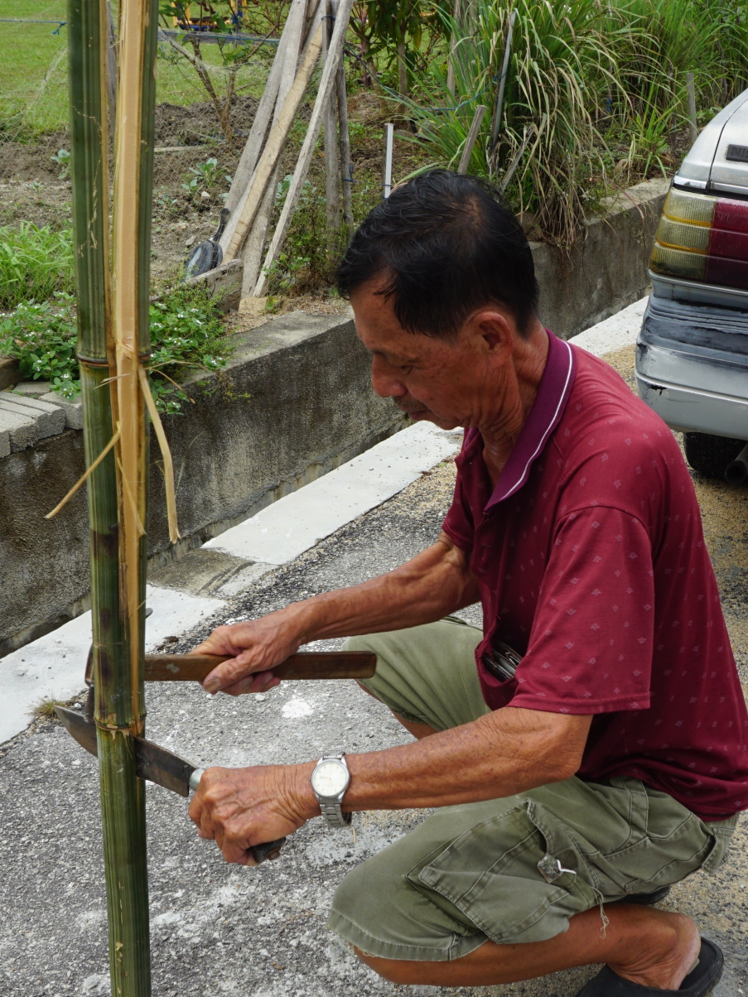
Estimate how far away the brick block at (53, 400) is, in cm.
409.0
